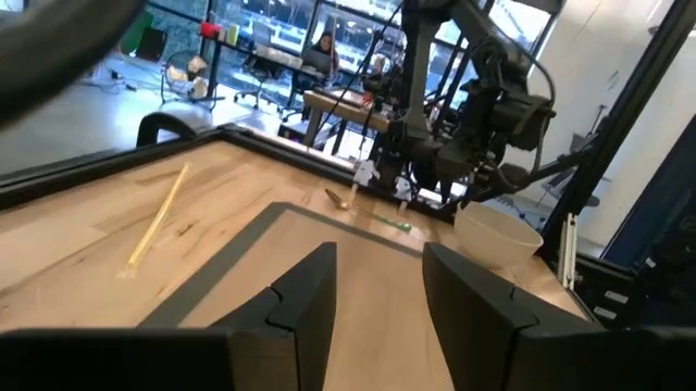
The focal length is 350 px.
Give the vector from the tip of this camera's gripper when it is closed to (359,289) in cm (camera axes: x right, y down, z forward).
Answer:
(0.1, 9.2, 32.3)

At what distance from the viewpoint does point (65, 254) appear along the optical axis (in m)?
0.33

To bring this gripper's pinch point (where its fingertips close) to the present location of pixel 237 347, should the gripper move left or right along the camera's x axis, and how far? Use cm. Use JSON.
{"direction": "left", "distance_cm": 2.2}

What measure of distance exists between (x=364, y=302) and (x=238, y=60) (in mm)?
4526

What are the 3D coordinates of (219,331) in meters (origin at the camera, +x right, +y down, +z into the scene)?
(-0.013, 0.014, 0.036)

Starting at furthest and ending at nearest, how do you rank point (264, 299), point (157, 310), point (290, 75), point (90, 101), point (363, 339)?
point (290, 75) → point (90, 101) → point (363, 339) → point (157, 310) → point (264, 299)

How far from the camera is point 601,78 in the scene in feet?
11.69

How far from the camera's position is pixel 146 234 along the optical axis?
392mm

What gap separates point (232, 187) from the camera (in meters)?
0.58

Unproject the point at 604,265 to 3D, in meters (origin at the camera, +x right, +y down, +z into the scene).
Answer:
(0.535, 0.141, 0.736)

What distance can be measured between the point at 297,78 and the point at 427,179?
3.92 metres

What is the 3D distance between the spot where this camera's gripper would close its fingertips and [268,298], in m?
0.05

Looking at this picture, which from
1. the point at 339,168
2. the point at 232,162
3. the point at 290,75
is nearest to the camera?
the point at 232,162

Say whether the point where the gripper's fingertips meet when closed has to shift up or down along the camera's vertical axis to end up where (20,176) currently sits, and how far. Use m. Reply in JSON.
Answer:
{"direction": "up", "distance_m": 0.044}

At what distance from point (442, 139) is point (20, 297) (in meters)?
0.55

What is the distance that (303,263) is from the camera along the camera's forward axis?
0.09 m

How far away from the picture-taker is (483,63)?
0.54 meters

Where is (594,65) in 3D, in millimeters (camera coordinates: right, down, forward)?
(2516, -1376, 3596)

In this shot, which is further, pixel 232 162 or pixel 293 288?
pixel 232 162

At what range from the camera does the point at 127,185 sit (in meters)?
0.47

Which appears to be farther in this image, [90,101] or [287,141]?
[90,101]

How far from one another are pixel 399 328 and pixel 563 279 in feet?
1.39

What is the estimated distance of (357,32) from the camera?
403.8cm

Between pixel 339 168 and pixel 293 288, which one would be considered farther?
pixel 339 168

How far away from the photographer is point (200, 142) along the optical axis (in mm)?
702

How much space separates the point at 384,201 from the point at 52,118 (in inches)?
132.06

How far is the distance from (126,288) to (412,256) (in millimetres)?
389
